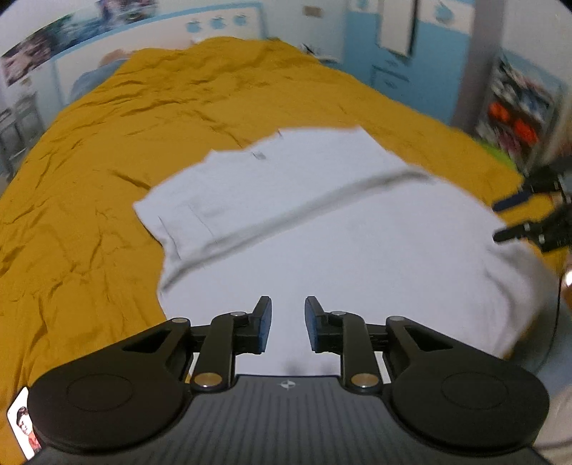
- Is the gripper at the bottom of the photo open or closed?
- The gripper is open, with its two jaws apart.
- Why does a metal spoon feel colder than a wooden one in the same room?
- Metal conducts heat away from your hand faster than wood does.
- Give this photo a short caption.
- Black gripper above mustard and white bedding
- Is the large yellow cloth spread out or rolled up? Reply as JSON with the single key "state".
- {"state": "spread out"}
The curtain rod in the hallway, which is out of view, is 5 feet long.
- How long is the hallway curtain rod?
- 5 feet
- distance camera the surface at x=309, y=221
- 37.7 centimetres
